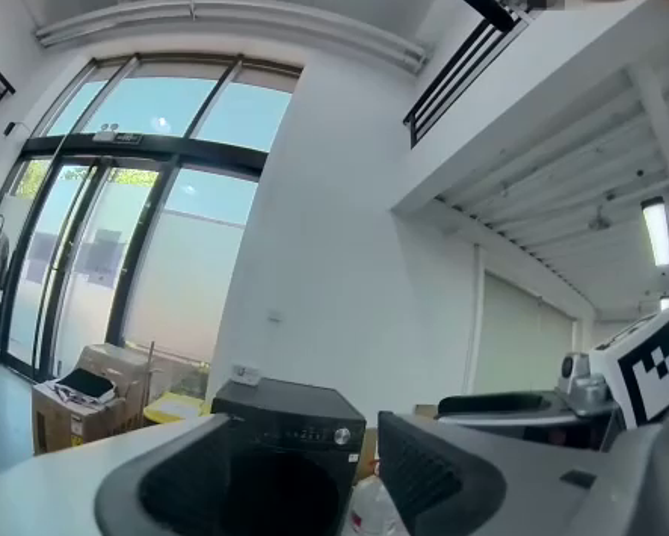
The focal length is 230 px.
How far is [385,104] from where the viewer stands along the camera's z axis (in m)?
2.53

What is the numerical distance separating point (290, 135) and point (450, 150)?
1.36 metres

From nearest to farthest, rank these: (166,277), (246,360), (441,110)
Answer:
(246,360)
(166,277)
(441,110)

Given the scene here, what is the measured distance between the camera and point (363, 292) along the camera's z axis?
5.926 ft

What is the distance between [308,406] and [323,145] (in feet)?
6.95

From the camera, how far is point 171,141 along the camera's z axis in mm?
1877

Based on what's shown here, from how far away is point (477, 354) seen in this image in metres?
2.03

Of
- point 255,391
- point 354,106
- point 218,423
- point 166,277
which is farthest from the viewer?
point 354,106

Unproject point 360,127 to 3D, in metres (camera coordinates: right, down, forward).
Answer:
(0.292, -1.476, 2.267)

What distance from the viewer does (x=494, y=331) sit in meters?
2.40

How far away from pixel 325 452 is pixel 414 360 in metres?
1.37

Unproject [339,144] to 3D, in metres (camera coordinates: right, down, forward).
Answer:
(0.063, -1.194, 2.113)

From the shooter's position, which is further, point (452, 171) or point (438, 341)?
point (438, 341)

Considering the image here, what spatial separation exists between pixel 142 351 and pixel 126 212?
1336mm

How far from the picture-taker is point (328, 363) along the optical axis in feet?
5.15

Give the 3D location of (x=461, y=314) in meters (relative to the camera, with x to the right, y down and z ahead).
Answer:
(1.273, 0.431, 2.120)

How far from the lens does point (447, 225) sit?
227.3 centimetres

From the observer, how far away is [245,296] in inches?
59.18

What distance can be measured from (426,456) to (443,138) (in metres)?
1.95

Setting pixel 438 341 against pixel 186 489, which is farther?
pixel 438 341

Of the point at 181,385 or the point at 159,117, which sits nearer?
the point at 181,385

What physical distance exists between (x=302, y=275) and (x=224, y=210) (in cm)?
103.2

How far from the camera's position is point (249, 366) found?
2.972 feet
